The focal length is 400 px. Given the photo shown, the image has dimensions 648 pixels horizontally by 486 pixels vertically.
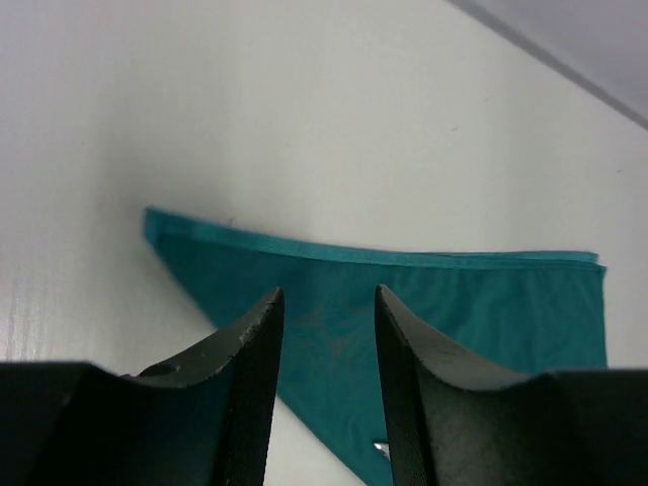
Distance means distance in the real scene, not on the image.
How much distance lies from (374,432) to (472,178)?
21.0cm

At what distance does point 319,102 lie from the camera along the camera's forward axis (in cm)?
24.8

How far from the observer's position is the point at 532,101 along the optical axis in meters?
0.387

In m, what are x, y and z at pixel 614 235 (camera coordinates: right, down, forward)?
(0.338, -0.011, 0.466)

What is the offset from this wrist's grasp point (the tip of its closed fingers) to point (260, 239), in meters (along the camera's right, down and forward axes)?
(-0.036, -0.022, 0.070)

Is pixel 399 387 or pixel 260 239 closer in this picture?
pixel 399 387

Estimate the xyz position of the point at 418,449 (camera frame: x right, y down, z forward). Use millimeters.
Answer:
(16, 37, 71)

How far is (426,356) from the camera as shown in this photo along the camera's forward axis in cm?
8.2

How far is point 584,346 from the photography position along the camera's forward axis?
16.01 inches

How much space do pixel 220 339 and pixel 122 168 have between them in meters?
0.128

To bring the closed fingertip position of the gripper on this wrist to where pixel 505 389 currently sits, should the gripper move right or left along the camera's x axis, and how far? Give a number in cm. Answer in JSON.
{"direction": "right", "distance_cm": 2.0}

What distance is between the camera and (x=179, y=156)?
19.8cm

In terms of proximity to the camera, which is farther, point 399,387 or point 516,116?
point 516,116

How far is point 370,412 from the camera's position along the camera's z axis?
252 millimetres

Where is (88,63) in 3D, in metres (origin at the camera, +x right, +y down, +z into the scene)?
(-0.110, -0.083, 0.179)

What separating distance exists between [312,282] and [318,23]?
16.5 centimetres

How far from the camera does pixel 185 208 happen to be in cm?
19.8

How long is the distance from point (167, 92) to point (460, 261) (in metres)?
0.233

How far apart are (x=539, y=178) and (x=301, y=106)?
0.264m

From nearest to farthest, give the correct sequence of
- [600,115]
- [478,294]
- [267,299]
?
1. [267,299]
2. [478,294]
3. [600,115]

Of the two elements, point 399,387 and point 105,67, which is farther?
point 105,67

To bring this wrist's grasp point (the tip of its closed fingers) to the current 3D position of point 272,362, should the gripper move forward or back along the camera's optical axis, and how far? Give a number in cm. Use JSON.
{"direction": "back", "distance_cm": 2.8}

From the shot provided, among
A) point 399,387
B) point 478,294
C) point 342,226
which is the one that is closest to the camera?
point 399,387

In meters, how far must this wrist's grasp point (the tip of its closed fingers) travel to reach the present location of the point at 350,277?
0.103

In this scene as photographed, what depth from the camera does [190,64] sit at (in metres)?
0.205

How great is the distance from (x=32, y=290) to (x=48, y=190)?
4.2 cm

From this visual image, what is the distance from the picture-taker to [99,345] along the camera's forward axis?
17.4cm
